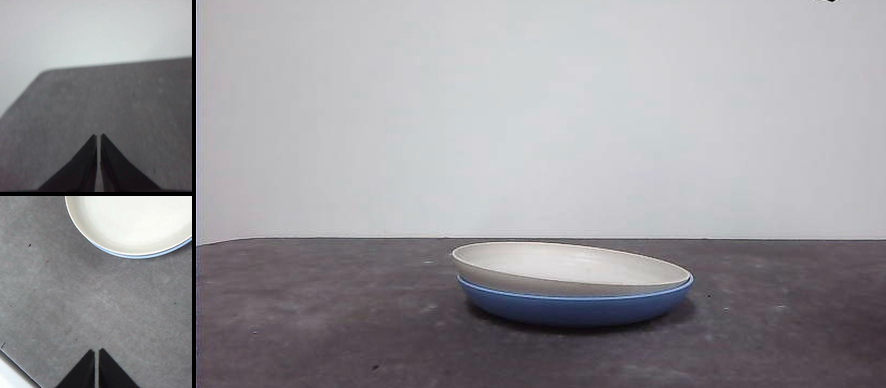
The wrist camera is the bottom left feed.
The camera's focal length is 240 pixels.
Q: Where along the depth axis is the blue plate at [134, 255], counting from the camera? Roughly is fine.
A: 31cm
Q: Measure how far the spot at pixel [118, 265] and the spot at pixel [156, 376] are from each other. Roughly is fine.
A: 15cm
Q: Tell me the distance between the camera and the white plate at [144, 208]. Roughly is fine.
A: 34cm
Q: In this picture, how far from the camera is the spot at pixel [156, 376]? Roughly is fine.
A: 29cm
Q: The spot at pixel [150, 332] from the spot at pixel [183, 381], distance? Roughly is fine.
A: 7cm
